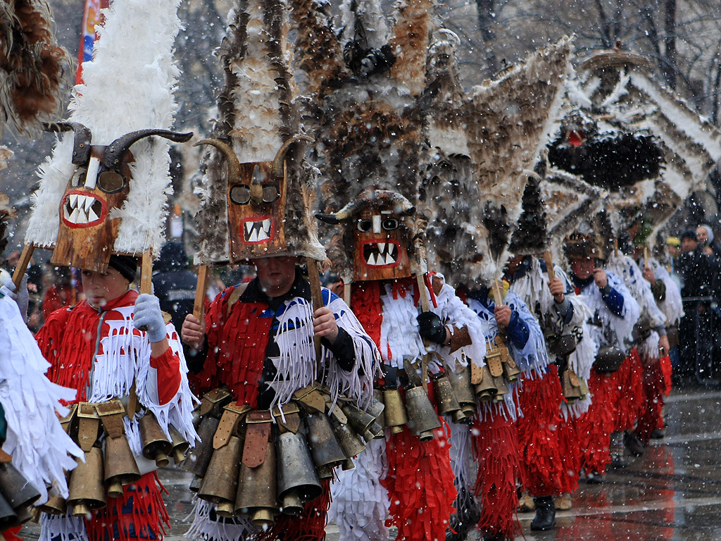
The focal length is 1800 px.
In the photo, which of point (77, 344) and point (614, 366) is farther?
point (614, 366)

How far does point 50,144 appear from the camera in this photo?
27.9 m

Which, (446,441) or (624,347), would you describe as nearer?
(446,441)

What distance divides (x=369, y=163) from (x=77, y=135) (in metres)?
2.86

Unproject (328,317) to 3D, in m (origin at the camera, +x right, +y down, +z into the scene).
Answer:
(-0.15, 0.22, 8.27)

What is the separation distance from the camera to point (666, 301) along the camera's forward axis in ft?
72.6

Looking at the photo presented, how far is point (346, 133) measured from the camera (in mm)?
10320

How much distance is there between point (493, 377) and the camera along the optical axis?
38.8 ft

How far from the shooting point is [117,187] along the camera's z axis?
7.75 metres

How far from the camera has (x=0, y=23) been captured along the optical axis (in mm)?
6004

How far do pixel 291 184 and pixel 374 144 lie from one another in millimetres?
1944

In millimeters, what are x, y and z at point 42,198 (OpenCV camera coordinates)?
(-1383, -314, 7812)

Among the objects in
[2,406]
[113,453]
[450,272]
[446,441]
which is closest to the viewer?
[2,406]

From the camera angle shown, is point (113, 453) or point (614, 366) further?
point (614, 366)

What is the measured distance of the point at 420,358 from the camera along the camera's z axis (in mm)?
10320

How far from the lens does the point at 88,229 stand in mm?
7539

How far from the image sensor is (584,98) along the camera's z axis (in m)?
20.5

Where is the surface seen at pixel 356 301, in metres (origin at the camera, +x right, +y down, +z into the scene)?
(-0.02, 0.18, 10.63)

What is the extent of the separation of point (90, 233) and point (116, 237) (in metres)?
0.13

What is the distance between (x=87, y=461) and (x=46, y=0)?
190 centimetres

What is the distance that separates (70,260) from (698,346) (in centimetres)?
2206

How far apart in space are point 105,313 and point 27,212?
13.4m

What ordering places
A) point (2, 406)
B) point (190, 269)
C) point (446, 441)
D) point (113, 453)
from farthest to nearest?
point (190, 269) > point (446, 441) > point (113, 453) > point (2, 406)
